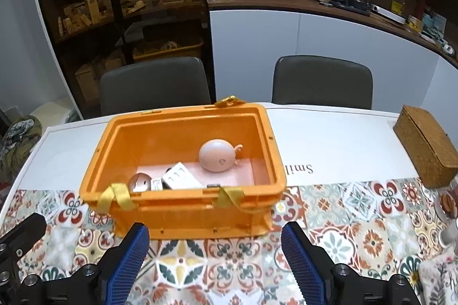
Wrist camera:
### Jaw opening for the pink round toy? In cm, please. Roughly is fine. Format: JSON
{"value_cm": 8}

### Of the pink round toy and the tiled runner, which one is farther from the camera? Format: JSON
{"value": "pink round toy"}

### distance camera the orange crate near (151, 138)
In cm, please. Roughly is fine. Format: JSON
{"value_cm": 42}

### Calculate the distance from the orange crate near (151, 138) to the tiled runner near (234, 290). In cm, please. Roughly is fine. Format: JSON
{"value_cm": 32}

